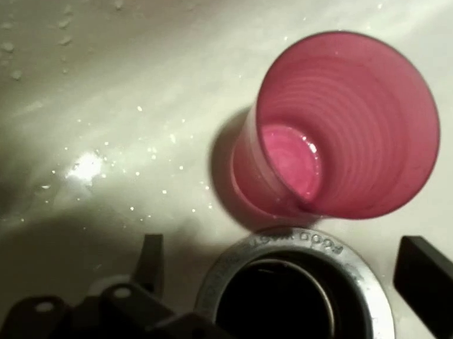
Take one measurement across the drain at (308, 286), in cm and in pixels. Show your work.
Real size ~ 10.0 cm
Endpoints: (200, 290), (380, 285)
Size in the image = sqrt((380 - 200)**2 + (290 - 285)**2) = 180 px
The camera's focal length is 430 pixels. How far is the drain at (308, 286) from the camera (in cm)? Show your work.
Distance = focal length * real size / size in the image = 430 * 10.0 / 180 = 23.9 cm
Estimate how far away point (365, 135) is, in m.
0.22
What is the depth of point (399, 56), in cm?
17.4
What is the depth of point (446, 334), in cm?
12.9
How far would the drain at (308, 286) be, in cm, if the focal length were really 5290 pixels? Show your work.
Distance = focal length * real size / size in the image = 5290 * 10.0 / 180 = 293.9 cm
